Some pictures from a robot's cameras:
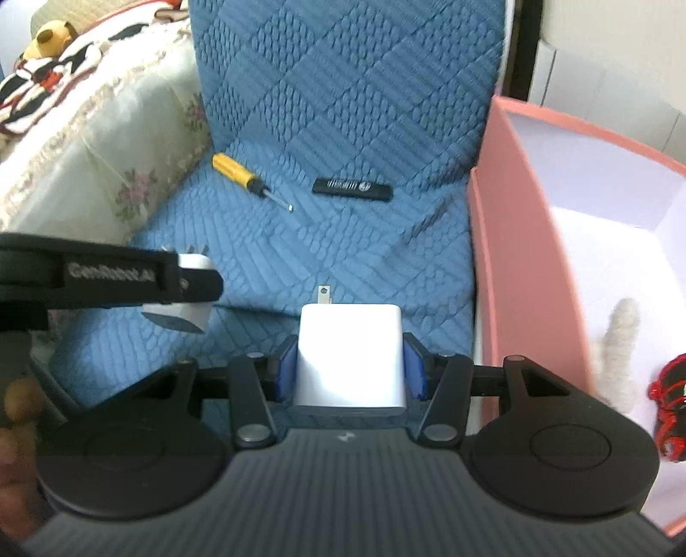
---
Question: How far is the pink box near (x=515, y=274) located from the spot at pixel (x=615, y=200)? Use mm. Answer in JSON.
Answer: {"result_mm": 237}

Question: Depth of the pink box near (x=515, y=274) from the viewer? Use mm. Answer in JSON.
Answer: {"result_mm": 176}

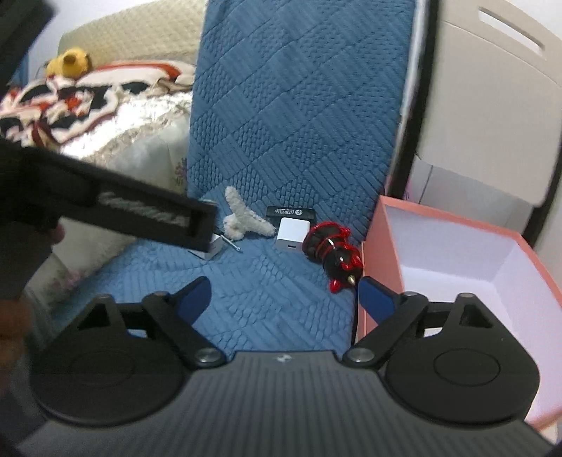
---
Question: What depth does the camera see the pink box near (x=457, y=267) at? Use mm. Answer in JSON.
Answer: {"result_mm": 380}

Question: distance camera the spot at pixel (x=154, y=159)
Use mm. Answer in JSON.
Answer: {"result_mm": 422}

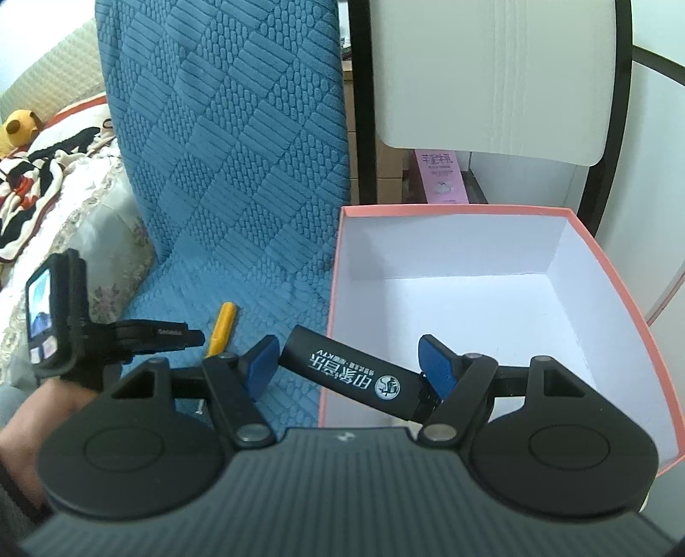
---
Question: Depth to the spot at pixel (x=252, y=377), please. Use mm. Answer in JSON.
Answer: {"result_mm": 93}

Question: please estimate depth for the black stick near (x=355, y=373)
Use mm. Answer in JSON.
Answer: {"result_mm": 122}

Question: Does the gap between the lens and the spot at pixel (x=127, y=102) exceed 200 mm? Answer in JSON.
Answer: {"result": true}

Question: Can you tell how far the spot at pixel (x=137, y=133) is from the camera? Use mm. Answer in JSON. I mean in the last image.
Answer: {"result_mm": 346}

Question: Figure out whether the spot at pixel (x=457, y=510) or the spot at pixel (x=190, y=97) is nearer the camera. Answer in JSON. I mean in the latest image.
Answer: {"result": "spot at pixel (x=457, y=510)"}

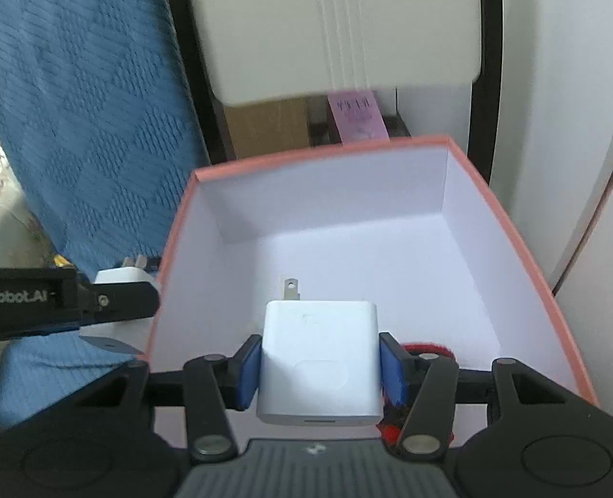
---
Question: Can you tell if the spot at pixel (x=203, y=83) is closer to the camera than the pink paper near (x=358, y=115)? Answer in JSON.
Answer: {"result": true}

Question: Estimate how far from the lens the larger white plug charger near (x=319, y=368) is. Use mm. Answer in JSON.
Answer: {"result_mm": 116}

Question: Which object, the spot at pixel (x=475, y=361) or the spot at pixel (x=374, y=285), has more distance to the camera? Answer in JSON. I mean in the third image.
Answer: {"result": "spot at pixel (x=374, y=285)"}

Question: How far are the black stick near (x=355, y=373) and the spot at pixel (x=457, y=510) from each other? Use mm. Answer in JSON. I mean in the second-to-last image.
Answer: {"result_mm": 87}

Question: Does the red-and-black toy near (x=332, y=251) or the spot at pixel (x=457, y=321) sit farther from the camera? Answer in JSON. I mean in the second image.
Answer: {"result": "red-and-black toy near (x=332, y=251)"}

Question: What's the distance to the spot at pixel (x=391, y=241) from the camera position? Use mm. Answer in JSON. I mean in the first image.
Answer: {"result_mm": 273}

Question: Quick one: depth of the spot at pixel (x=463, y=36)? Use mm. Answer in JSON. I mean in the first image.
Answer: {"result_mm": 222}

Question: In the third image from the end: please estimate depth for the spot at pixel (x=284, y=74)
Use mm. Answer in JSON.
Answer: {"result_mm": 376}

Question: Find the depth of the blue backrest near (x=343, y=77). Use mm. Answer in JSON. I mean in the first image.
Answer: {"result_mm": 285}

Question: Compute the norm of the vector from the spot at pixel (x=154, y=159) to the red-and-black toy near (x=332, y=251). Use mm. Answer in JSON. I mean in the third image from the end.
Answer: {"result_mm": 347}

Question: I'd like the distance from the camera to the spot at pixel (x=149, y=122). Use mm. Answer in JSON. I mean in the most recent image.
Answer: {"result_mm": 368}

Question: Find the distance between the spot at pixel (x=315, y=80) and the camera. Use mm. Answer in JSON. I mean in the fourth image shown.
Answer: {"result_mm": 324}

